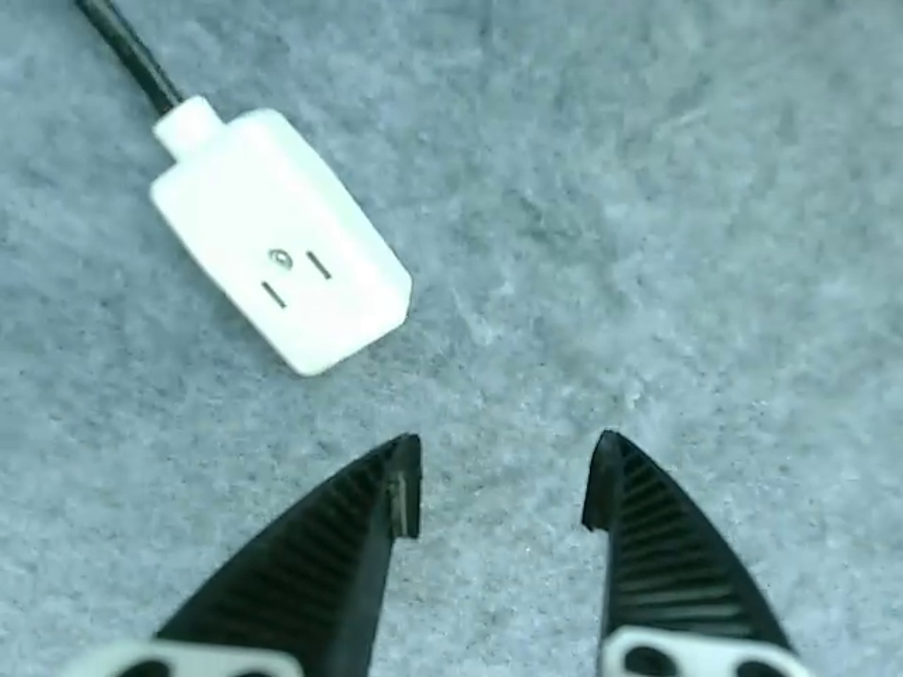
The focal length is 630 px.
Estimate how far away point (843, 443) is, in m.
0.168
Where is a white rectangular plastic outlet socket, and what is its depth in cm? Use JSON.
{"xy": [261, 212], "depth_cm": 11.8}
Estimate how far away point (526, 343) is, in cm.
15.4
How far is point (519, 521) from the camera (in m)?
0.179
